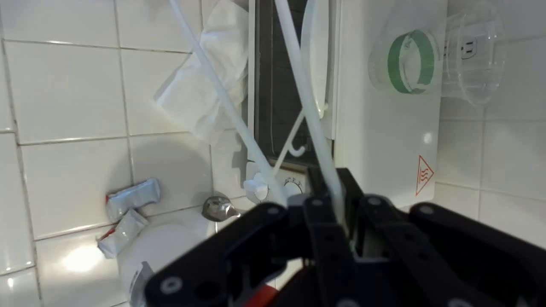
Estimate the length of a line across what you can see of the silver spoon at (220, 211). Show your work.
Actual span ~ 4.1 cm
Endpoints: (213, 221), (230, 199)
Apparent span = sqrt((230 - 213)**2 + (221 - 199)**2) = 28 px
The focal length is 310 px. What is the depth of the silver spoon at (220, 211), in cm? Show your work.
Depth = focal length * actual span / apparent span = 310 * 4.1 / 28 = 45.4 cm
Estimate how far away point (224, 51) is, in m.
0.462
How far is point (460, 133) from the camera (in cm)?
51.6
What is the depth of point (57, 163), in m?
0.367
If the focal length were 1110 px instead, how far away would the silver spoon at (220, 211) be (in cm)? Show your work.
Depth = focal length * actual span / apparent span = 1110 * 4.1 / 28 = 162.5 cm
